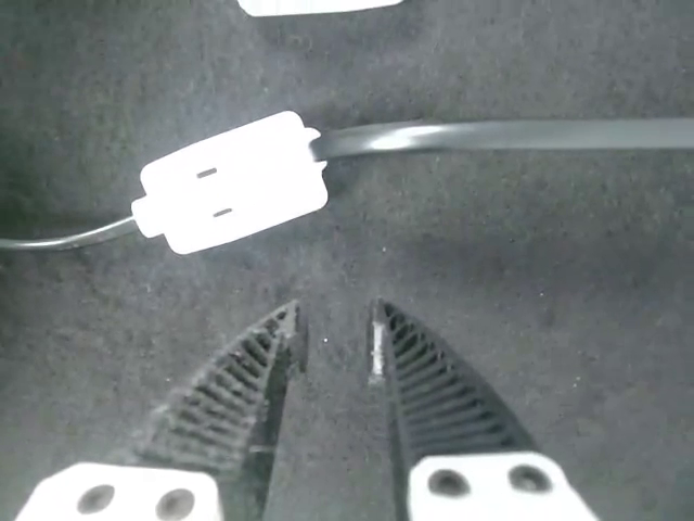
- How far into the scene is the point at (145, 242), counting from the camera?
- 0.164 meters, roughly.
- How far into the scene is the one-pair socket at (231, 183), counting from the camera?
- 0.138 meters, roughly.
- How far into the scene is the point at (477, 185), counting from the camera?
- 0.159 meters, roughly.
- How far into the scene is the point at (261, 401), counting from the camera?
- 0.096 meters, roughly.
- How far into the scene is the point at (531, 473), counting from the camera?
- 0.078 meters, roughly.
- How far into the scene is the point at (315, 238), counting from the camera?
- 0.164 meters, roughly.
